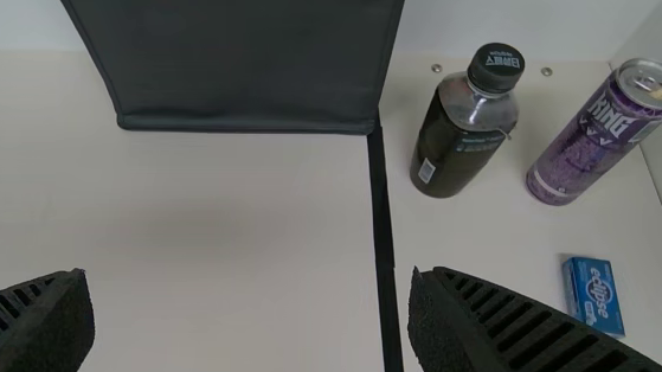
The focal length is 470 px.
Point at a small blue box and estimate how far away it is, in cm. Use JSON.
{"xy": [593, 295], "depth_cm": 44.2}
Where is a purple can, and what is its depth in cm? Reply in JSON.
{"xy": [598, 133], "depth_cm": 40.7}
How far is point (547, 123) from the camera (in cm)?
55.7
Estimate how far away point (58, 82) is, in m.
0.570
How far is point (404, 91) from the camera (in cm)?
57.3
